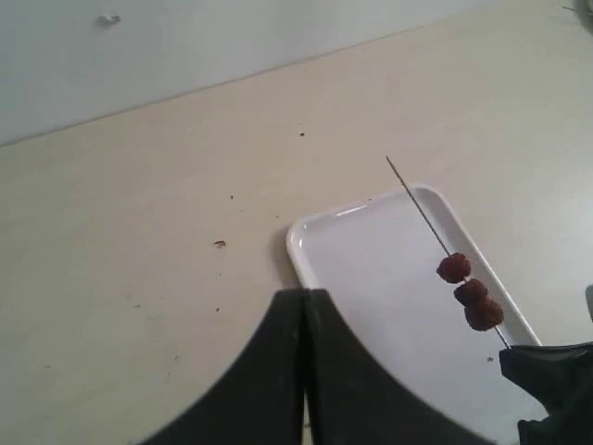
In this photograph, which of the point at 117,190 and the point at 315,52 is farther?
the point at 315,52

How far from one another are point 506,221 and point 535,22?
15.42 inches

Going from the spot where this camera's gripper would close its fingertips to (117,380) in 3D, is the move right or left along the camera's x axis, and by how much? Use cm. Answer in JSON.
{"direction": "left", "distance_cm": 15.1}

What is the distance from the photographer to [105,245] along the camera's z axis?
44.5cm

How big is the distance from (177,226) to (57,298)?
123mm

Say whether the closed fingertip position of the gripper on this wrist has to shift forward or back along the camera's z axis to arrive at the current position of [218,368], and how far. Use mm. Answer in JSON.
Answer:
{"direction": "forward", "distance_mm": 282}

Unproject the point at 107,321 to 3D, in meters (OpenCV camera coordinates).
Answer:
(-0.166, 0.106, 0.409)

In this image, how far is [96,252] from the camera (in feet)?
1.44

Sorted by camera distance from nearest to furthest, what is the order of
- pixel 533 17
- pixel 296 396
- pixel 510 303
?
1. pixel 296 396
2. pixel 510 303
3. pixel 533 17

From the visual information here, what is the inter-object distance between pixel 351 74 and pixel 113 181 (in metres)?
0.33

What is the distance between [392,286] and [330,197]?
0.12m

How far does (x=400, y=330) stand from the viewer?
0.44m

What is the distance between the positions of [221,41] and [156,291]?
28.3cm

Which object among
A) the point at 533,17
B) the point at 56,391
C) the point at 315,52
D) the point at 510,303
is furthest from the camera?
the point at 533,17

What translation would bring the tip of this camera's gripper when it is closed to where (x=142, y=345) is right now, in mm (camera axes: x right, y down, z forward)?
(-135, 94, 283)

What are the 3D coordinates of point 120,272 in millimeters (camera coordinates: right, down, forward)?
(-164, 67, 434)

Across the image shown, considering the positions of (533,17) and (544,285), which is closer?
(544,285)

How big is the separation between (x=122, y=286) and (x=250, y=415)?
396mm

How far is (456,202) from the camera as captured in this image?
53.1 cm

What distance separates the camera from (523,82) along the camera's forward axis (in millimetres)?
652

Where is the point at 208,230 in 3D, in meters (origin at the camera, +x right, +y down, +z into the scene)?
(-0.088, 0.029, 0.468)

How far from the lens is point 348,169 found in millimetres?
533

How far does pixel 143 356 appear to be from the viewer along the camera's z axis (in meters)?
0.40

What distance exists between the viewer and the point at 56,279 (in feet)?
1.38

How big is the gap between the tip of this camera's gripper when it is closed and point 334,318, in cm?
2.4

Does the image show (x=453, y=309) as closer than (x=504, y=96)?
Yes

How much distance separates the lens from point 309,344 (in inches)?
3.63
